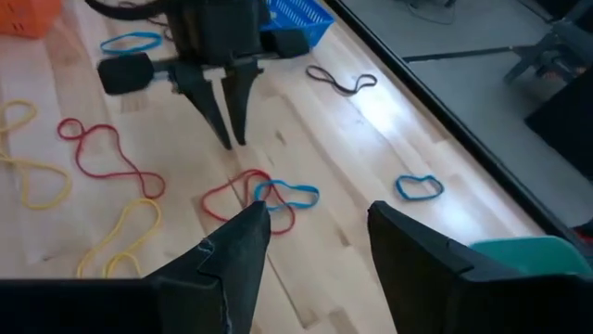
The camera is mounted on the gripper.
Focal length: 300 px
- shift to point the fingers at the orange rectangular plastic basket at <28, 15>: left 311 mm / up 94 mm
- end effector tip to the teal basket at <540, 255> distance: 349 mm
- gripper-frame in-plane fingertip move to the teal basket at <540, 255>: right 259 mm / down 153 mm
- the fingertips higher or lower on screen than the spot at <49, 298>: higher
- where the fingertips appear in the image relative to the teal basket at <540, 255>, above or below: above
